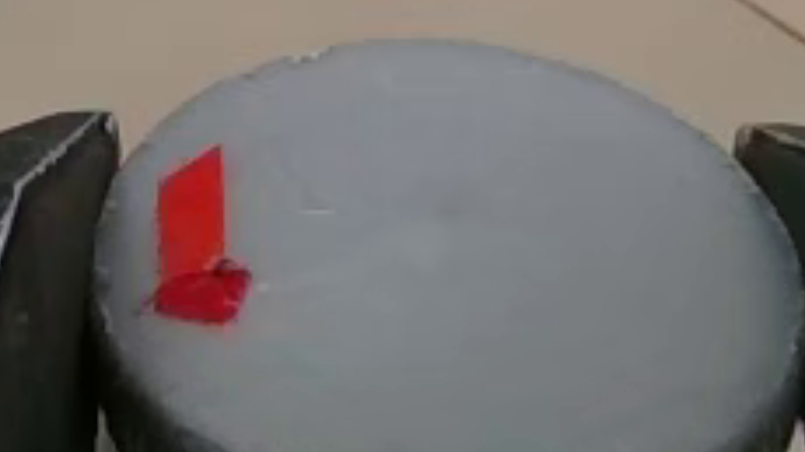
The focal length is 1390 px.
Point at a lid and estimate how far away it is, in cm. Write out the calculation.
Position in the image: (432, 296)
Edges: (103, 332), (803, 332)
Apparent size = 803 - 103 = 700 px
Physical size ~ 4.2 cm
Depth = focal length * physical size / apparent size = 1390 * 4.2 / 700 = 8.3 cm
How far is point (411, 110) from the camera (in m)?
0.101
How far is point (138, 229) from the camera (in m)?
0.089
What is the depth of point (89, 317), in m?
0.085
